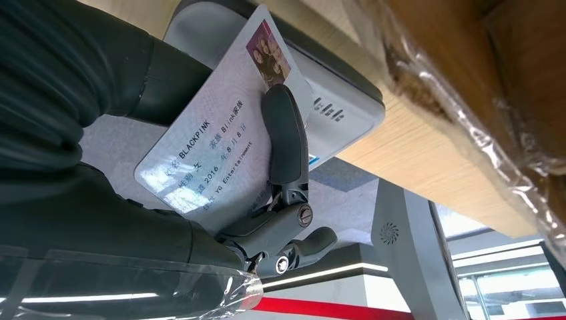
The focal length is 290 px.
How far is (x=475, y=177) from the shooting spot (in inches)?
11.39

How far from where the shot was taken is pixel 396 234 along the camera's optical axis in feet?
3.861

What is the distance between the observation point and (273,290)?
3.866 meters

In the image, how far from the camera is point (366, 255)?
2.968 m

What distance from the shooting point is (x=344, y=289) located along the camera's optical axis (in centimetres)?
297.8

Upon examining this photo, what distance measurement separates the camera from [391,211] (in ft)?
4.033

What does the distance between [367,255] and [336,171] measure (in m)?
1.630

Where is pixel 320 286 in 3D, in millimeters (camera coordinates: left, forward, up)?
(-431, 3244, -1389)

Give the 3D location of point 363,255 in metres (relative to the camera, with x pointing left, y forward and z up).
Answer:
(-0.836, 2.947, -0.939)

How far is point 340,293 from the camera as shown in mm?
3002

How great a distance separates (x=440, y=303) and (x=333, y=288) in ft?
7.402

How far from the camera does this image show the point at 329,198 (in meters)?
2.042

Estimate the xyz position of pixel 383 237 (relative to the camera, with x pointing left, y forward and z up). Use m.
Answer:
(-0.432, 1.222, -0.312)

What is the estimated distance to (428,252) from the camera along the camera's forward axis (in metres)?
1.125
